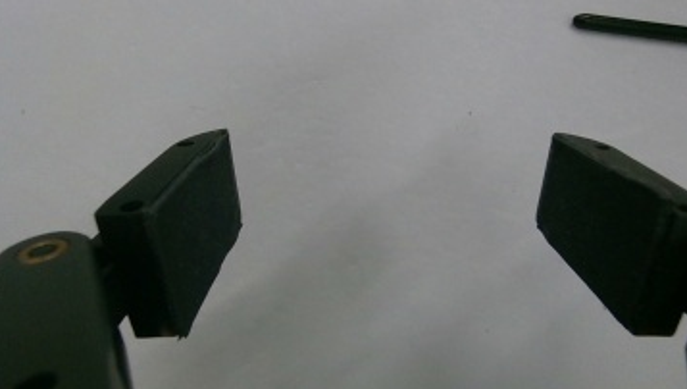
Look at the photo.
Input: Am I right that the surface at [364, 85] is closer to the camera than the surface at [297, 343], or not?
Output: No
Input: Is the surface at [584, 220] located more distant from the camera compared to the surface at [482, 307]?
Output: No
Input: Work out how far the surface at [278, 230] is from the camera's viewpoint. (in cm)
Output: 14.6 cm
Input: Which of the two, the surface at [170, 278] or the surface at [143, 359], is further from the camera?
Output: The surface at [143, 359]
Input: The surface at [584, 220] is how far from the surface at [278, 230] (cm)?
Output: 9.4 cm
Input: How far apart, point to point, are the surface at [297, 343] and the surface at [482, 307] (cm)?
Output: 6.0 cm
